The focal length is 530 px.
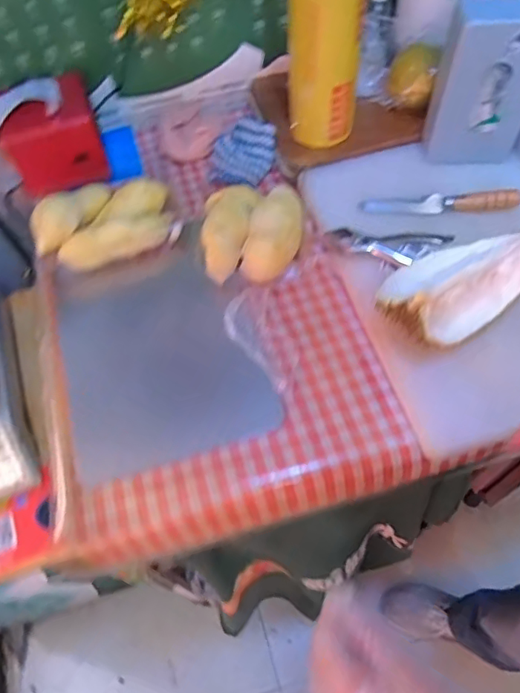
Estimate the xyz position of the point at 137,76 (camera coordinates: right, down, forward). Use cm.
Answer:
(-18.7, -41.5, 81.4)

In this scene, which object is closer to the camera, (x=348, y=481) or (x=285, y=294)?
(x=348, y=481)

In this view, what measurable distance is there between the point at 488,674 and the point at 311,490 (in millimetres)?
867

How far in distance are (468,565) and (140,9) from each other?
4.085 feet

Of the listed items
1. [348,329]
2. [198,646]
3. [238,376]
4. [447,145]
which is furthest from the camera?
[198,646]

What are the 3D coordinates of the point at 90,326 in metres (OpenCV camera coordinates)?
(-0.282, -0.033, 0.883)

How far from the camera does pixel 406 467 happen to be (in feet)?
1.883

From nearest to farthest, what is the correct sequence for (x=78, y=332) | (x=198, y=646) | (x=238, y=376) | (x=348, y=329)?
(x=348, y=329)
(x=78, y=332)
(x=238, y=376)
(x=198, y=646)

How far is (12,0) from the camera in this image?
0.694 meters

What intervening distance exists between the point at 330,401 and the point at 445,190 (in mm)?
369

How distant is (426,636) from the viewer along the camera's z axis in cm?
116.7

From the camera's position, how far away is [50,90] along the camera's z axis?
2.338 ft

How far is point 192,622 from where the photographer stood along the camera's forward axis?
122.7cm

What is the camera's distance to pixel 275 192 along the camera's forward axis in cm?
70.5

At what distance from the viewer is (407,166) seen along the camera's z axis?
0.752 metres

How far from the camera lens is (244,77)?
0.867 meters

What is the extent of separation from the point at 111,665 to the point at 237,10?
1322 millimetres

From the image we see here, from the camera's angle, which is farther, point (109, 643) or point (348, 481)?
point (109, 643)

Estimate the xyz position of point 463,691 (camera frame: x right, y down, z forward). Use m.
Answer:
(0.429, 0.728, 1.119)

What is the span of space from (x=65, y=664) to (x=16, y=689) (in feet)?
0.391

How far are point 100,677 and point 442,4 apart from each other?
4.739 ft

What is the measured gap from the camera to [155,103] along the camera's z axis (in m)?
0.851
